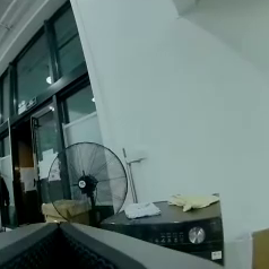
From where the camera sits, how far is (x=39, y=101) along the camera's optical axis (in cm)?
273.1

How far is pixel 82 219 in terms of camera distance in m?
1.738

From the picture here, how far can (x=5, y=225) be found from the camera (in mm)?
2880

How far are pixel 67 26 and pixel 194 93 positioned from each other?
2.801 metres

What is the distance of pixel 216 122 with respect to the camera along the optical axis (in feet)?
4.689

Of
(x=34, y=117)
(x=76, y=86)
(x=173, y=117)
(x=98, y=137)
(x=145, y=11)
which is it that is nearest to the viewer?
(x=173, y=117)

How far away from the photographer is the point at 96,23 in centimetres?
202.4

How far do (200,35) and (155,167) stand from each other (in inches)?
48.85

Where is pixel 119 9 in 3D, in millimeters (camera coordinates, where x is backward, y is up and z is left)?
(-1895, 1517, 72)

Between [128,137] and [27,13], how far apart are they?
364.8 centimetres

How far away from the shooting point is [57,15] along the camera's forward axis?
2.967 metres

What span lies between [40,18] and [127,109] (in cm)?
310.7

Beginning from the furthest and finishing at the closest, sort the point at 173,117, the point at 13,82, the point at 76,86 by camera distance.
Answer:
the point at 13,82, the point at 76,86, the point at 173,117

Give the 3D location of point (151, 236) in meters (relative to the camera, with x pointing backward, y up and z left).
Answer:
(-0.748, -0.458, -0.102)

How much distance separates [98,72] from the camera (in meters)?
1.940

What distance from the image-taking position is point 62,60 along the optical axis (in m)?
2.840

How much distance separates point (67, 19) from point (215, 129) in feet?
10.629

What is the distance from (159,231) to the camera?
0.740m

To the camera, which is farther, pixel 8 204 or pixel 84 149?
pixel 8 204

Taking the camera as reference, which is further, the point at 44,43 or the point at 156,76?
the point at 44,43

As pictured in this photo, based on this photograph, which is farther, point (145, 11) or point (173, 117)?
point (145, 11)

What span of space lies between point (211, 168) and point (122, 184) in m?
0.753

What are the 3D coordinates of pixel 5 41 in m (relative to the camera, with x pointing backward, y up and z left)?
(-3.159, 2.502, 3.021)
